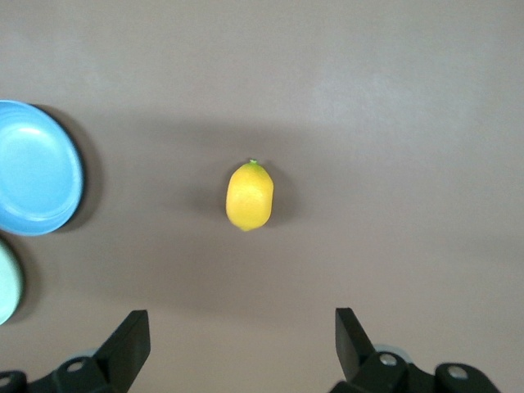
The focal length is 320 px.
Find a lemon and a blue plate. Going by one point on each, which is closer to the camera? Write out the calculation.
Lemon: pixel (250, 190), depth: about 38.5 cm
Blue plate: pixel (41, 164), depth: about 47.3 cm
Compare the depths: 38.5 < 47.3
Closer to the camera: lemon
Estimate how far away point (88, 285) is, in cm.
52.4
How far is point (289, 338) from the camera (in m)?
0.497
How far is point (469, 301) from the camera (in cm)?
44.3
